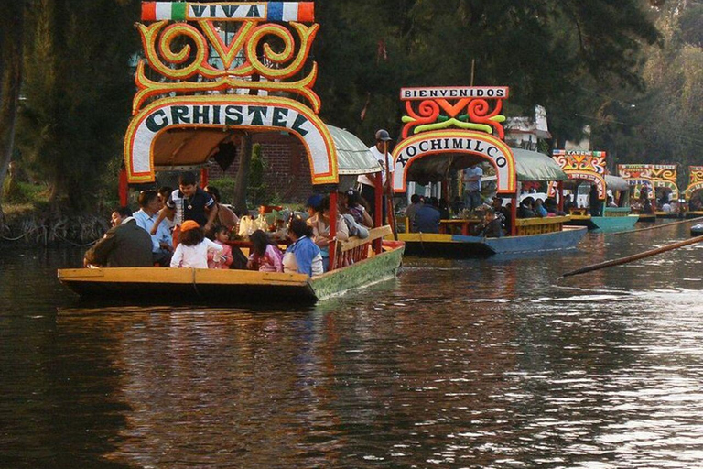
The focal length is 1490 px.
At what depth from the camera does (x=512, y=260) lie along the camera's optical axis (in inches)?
1277

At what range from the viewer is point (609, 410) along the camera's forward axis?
11820 mm

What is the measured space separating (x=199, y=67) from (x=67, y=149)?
16.5 metres

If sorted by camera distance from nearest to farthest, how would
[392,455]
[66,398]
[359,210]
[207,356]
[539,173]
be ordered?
[392,455], [66,398], [207,356], [359,210], [539,173]

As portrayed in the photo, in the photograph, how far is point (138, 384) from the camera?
42.8 ft

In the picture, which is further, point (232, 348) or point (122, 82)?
point (122, 82)

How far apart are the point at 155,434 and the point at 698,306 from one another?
12.3m

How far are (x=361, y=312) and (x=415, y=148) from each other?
1463 centimetres

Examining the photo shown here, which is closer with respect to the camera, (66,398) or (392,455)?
(392,455)

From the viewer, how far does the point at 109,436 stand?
10.7 meters

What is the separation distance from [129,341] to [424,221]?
1785cm

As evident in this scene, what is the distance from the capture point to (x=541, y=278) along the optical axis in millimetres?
26922

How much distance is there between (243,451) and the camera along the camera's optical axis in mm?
10164

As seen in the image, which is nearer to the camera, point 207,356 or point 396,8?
point 207,356

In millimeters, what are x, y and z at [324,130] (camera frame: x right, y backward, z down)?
(-367, -20188, -1412)

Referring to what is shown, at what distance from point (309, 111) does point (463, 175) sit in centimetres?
2440

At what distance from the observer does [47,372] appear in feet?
45.3

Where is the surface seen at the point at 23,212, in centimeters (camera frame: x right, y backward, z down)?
(-801, -3625, -55)

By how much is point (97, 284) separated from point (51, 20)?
17576 mm

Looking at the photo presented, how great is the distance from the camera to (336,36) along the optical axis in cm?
3866

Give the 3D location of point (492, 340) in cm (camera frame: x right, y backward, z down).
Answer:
(158, -1656, 118)

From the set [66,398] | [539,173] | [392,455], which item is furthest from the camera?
[539,173]

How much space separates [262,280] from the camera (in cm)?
1884
